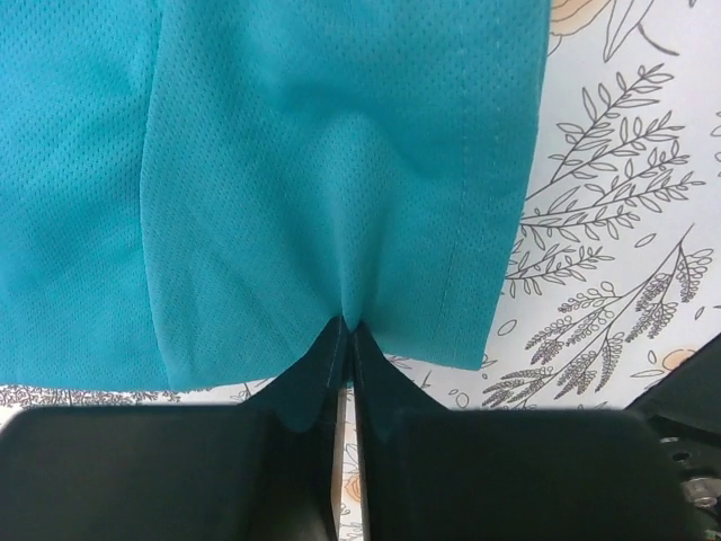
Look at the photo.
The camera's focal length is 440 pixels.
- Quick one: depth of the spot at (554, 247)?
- about 0.127 m
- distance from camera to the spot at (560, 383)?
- about 0.160 m
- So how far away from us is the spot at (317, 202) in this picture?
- about 0.123 m
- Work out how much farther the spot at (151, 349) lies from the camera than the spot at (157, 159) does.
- about 0.041 m
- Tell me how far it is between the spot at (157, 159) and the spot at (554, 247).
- about 0.114 m
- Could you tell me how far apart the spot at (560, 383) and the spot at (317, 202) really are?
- about 0.111 m
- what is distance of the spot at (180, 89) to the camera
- about 0.107 m
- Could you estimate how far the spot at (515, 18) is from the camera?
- about 0.092 m
